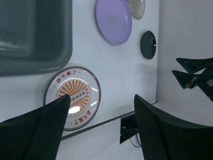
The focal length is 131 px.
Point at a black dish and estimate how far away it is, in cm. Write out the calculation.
Pixel: (148, 44)
Edges: (148, 30), (148, 59)
Apparent size = 59 - 30 = 29 px
Actual size ≈ 14.6 cm
Depth = focal length · actual size / apparent size = 131 · 14.6 / 29 = 66.0 cm
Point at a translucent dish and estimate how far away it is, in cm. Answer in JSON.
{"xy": [136, 7], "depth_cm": 61.4}
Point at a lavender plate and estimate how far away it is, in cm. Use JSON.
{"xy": [113, 20], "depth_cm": 50.7}
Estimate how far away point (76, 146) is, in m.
0.430
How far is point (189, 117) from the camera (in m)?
0.735
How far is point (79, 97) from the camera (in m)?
0.428
